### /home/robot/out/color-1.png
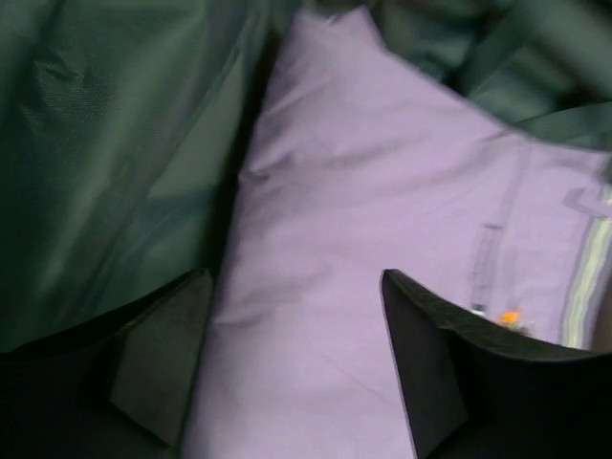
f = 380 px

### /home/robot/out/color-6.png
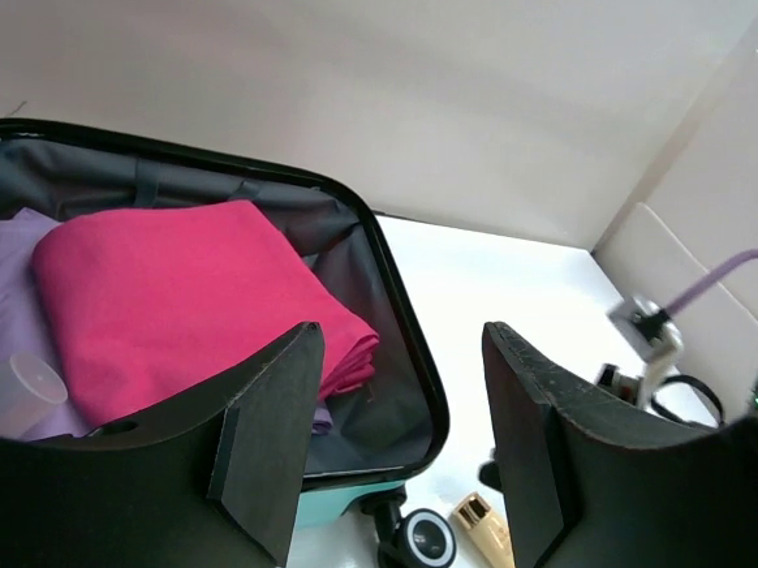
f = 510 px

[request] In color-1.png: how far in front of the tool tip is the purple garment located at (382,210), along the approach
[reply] Roughly 8.1 cm.
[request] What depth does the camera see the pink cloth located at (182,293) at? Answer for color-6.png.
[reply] Roughly 46.9 cm.
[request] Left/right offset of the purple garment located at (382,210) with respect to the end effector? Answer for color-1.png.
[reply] Right 5.4 cm.
